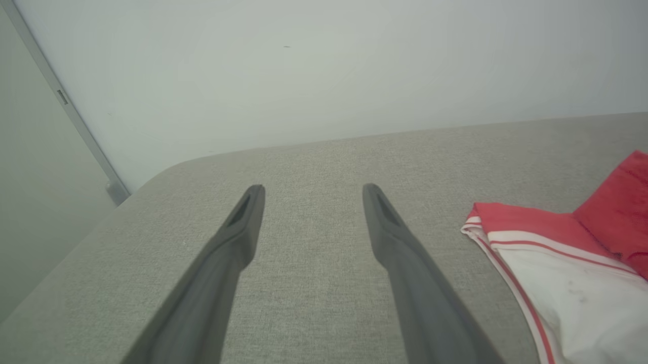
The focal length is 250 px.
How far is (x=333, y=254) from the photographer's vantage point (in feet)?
0.762

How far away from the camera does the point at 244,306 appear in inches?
7.99

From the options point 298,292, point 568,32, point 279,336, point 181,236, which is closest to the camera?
point 279,336

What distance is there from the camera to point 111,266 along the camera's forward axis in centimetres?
26.8

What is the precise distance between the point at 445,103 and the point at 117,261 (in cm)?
66.3

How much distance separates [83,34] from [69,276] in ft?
1.967

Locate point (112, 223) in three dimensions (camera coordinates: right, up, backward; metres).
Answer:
(-0.312, -0.073, -0.352)

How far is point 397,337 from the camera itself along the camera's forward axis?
0.170 metres

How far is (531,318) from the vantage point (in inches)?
6.45

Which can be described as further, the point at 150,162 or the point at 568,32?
the point at 150,162

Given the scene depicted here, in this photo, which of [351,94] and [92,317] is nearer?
[92,317]

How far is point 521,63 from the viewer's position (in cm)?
52.4

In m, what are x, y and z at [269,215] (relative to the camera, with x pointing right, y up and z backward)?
(-0.064, -0.048, -0.292)

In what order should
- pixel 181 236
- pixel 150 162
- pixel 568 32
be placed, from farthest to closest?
1. pixel 150 162
2. pixel 568 32
3. pixel 181 236

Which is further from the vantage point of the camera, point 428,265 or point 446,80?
point 446,80

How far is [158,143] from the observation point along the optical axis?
0.698m

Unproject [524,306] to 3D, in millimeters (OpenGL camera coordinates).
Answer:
(144, -96, -171)

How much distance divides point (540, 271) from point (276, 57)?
0.570 meters

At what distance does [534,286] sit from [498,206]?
81 mm

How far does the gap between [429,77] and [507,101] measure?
0.653 feet

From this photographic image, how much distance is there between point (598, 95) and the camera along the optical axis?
54.2 centimetres

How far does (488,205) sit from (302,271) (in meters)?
0.186

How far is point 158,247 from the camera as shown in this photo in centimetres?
27.8
